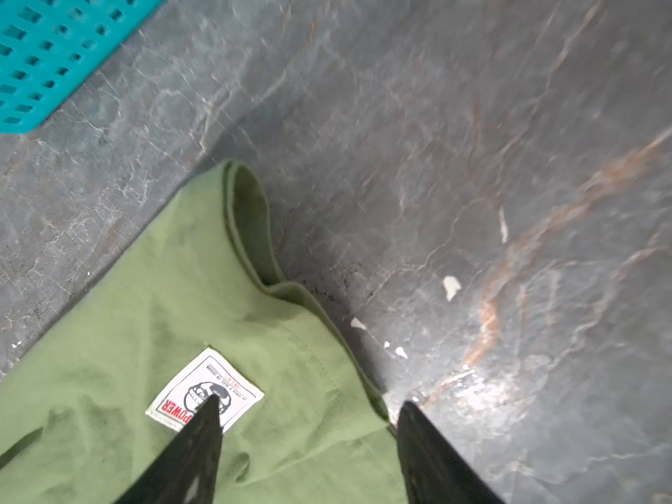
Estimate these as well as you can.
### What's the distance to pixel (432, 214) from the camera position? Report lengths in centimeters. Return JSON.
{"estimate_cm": 14}

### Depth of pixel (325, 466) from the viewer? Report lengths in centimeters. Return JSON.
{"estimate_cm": 15}

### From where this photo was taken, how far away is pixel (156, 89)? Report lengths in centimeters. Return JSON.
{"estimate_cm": 15}

